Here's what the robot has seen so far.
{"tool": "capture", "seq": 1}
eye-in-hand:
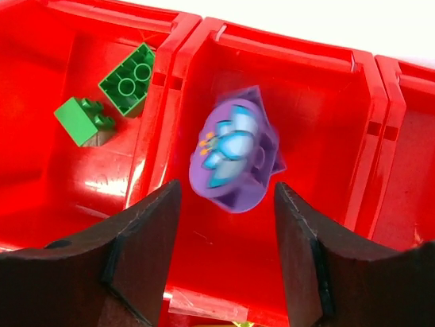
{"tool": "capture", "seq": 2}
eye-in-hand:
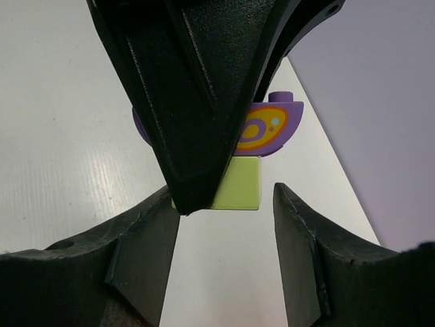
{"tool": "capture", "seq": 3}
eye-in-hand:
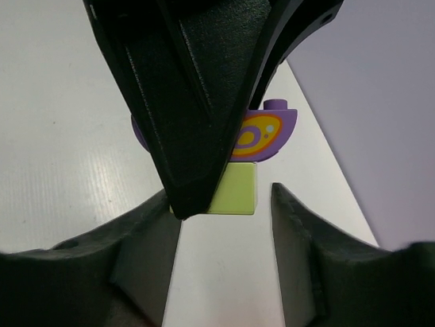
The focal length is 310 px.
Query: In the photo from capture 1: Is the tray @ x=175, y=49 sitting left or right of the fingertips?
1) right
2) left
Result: 2
